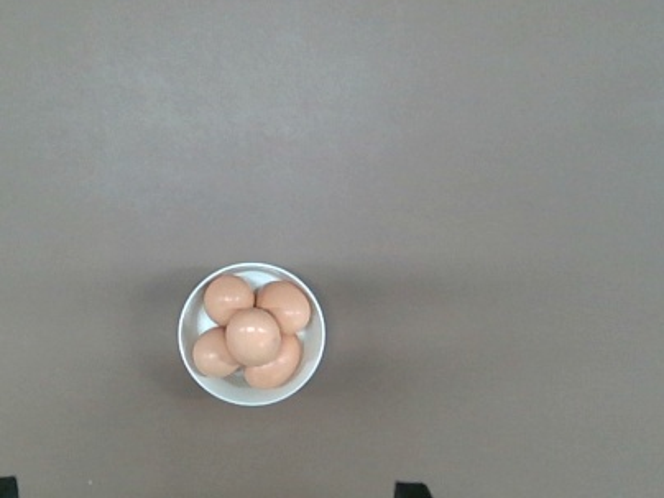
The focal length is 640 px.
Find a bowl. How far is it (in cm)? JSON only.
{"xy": [229, 388], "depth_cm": 53.4}
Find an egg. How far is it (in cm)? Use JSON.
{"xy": [252, 334], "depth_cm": 50.1}
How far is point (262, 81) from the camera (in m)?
0.538
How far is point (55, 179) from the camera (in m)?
0.546
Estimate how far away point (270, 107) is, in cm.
54.1
